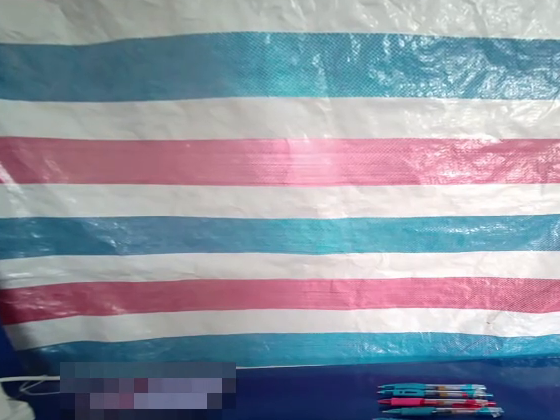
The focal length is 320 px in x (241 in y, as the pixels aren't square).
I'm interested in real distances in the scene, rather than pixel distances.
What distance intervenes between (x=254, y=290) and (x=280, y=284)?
0.151ft

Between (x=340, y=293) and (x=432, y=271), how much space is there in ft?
0.520

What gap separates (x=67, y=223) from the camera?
2.060 feet

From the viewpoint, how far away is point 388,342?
48.9 cm

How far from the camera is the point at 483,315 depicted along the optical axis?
16.33 inches

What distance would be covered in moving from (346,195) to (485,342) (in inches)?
14.83

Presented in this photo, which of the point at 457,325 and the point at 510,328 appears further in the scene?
the point at 457,325

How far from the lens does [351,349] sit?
511mm

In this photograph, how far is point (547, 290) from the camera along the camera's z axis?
0.360 m

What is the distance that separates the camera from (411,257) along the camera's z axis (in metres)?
0.460

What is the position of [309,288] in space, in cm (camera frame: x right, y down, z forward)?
(3.8, 16.4, 53.3)

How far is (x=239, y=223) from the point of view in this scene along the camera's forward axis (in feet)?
1.784

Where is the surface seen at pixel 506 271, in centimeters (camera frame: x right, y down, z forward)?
(33.0, 11.4, 40.6)

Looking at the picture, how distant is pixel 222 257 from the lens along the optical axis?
0.582 m

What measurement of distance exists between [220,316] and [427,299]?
34.7 cm

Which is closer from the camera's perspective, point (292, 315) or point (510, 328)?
point (510, 328)

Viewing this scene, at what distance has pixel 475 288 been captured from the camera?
426mm

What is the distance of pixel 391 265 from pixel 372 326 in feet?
0.499

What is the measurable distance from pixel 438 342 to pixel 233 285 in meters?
0.361

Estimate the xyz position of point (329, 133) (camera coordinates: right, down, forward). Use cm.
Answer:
(6.1, -12.5, 44.0)
